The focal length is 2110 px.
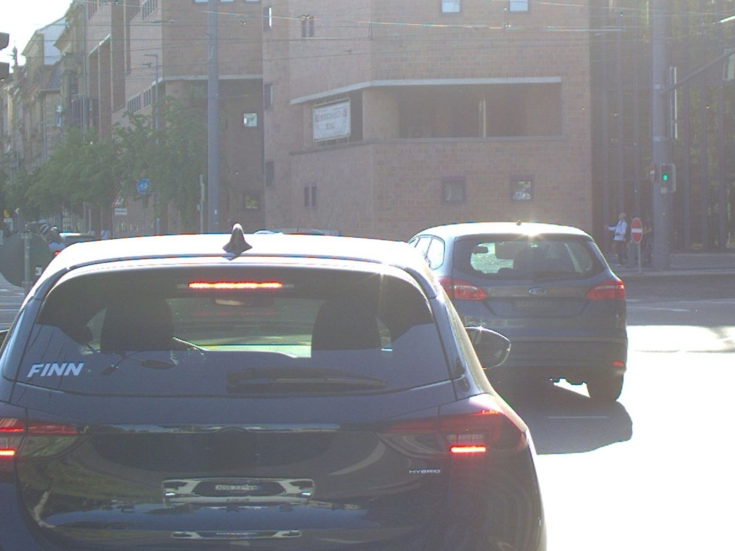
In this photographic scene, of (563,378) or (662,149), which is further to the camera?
(662,149)

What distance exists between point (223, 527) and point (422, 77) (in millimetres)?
69714

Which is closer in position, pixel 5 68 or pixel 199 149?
pixel 5 68

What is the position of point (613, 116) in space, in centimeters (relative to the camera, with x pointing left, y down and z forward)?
(-874, -564, 7513)

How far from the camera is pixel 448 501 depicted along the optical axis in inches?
211

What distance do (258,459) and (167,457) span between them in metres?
0.23

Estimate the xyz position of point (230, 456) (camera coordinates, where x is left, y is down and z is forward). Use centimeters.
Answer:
(34, 45, 531)

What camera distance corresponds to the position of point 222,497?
527 cm

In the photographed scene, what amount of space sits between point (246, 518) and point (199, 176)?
72.9 m

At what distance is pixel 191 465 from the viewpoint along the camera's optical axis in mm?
5283

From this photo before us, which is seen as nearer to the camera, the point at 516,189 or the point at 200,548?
the point at 200,548

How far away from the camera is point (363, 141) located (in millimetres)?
78120

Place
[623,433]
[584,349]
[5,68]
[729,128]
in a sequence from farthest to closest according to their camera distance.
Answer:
[729,128] → [5,68] → [584,349] → [623,433]

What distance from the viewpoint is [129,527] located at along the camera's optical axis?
208 inches

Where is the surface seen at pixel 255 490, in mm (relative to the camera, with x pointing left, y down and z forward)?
(278, 531, 5248)

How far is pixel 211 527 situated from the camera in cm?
538

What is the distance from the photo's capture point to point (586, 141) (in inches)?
2934

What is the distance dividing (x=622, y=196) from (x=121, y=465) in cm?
7025

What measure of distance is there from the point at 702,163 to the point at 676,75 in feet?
24.5

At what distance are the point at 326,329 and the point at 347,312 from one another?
312mm

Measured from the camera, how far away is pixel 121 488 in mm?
5252

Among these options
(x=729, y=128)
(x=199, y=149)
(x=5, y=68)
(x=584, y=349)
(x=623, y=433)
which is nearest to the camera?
(x=623, y=433)

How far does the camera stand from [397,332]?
19.0 feet
